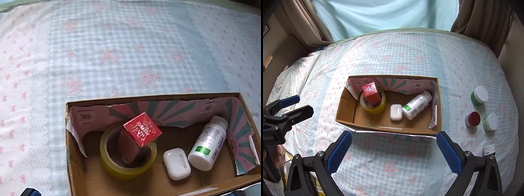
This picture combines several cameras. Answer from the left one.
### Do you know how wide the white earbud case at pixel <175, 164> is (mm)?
43 millimeters.

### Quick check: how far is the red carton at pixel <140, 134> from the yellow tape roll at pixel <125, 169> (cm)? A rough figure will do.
7 centimeters.

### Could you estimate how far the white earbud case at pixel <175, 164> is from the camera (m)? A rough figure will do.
0.38 meters.

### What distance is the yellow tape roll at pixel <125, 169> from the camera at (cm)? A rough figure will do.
34 centimeters.

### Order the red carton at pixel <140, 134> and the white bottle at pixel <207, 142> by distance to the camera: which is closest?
The red carton.

